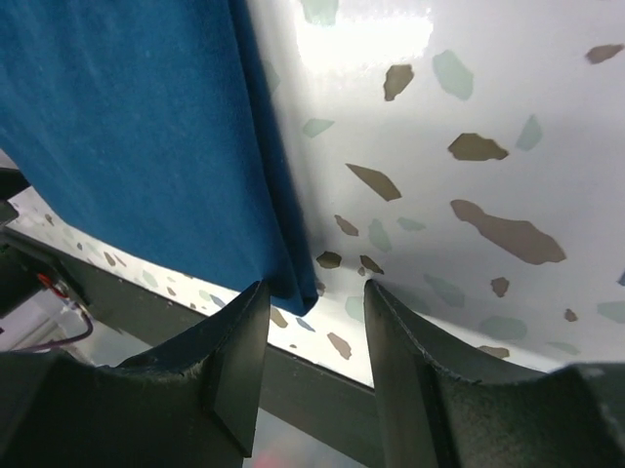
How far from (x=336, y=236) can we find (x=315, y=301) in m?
0.04

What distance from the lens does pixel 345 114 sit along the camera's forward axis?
0.11 metres

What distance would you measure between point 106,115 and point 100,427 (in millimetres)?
139

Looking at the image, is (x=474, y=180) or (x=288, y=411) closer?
(x=474, y=180)

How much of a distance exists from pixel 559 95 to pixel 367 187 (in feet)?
0.18

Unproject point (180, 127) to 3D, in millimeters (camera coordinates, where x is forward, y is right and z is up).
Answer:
(125, -46, 37)

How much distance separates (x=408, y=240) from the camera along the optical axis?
124 millimetres

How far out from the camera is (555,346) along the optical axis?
4.71 inches

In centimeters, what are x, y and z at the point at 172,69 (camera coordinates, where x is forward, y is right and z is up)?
(11.0, -4.3, 4.9)

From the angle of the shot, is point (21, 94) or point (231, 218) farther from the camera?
point (21, 94)

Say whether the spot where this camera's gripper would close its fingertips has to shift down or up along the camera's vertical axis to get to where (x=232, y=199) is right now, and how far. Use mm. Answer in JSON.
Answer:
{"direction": "up", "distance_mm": 32}

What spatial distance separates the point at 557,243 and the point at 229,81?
96 mm

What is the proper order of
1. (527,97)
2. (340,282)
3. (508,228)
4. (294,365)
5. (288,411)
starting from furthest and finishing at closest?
1. (288,411)
2. (294,365)
3. (340,282)
4. (508,228)
5. (527,97)

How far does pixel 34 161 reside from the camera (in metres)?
0.22

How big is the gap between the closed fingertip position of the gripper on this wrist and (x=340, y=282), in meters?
0.01

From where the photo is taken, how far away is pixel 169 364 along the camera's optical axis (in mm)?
67

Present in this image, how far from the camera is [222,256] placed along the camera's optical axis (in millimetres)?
173

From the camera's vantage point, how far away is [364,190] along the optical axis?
120 millimetres

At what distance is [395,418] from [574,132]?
75mm

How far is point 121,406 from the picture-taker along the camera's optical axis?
4.5 cm

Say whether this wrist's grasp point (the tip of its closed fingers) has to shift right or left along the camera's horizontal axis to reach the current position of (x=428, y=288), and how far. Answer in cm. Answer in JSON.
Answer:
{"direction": "right", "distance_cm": 3.9}

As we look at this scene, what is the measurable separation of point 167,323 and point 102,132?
0.689 feet

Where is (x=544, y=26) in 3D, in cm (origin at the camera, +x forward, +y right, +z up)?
(7.0, 4.2, 4.0)

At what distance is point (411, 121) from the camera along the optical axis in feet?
0.32

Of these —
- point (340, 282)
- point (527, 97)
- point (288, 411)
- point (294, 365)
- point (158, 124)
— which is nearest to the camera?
point (527, 97)

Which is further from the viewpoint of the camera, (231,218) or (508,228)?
(231,218)

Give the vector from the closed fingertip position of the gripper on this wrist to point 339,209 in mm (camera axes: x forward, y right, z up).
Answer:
(-18, 8, 28)
